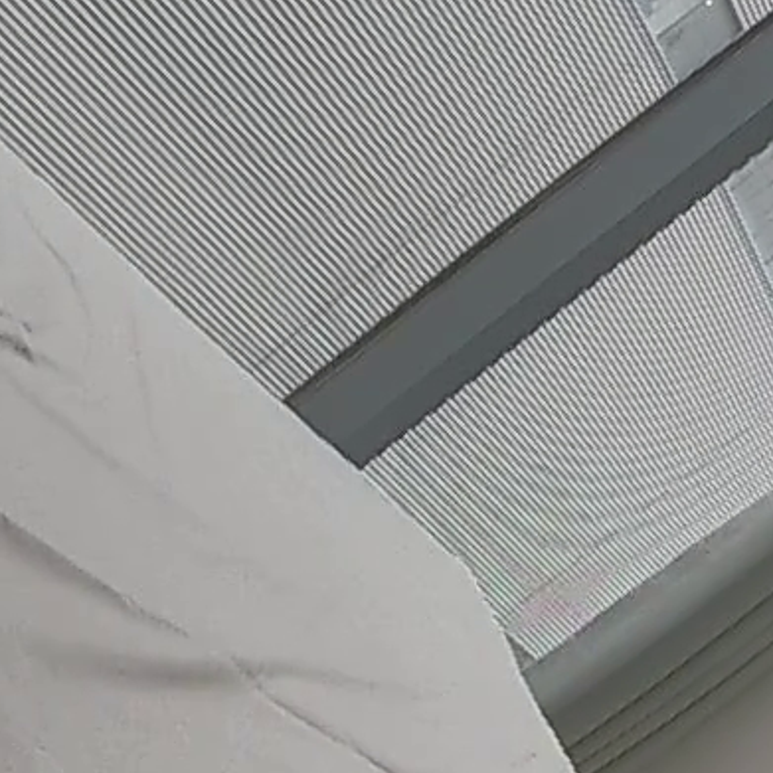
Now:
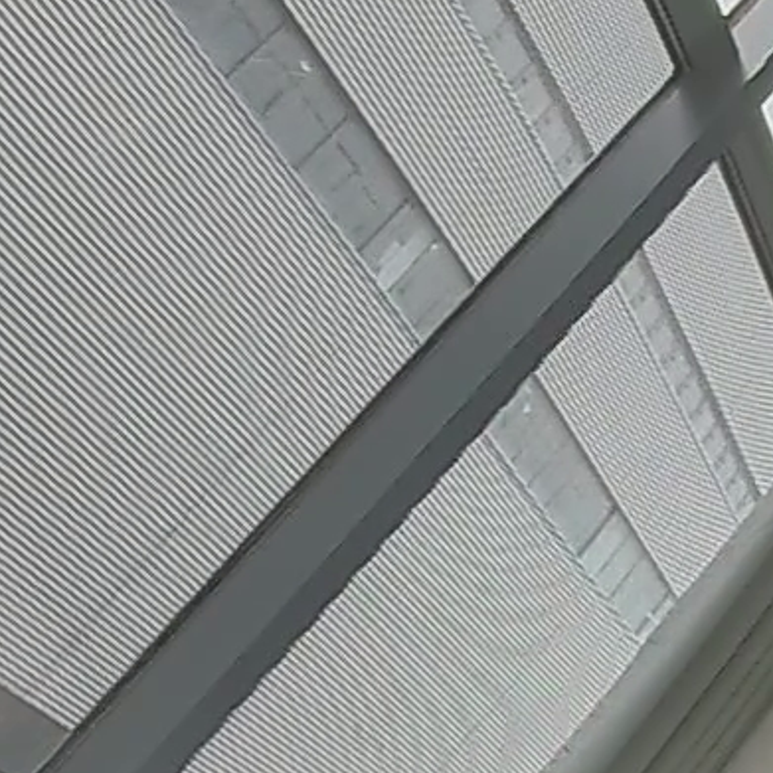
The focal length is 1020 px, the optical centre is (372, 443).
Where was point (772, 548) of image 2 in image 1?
out of view
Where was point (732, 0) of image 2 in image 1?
out of view
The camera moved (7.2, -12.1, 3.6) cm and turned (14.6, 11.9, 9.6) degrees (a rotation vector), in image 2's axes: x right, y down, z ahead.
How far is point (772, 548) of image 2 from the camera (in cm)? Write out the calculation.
In image 1: out of view, so can't triangulate
Depth by eye ≈ 195.1 cm
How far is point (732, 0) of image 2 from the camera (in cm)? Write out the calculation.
In image 1: out of view, so can't triangulate
Depth by eye ≈ 174.9 cm
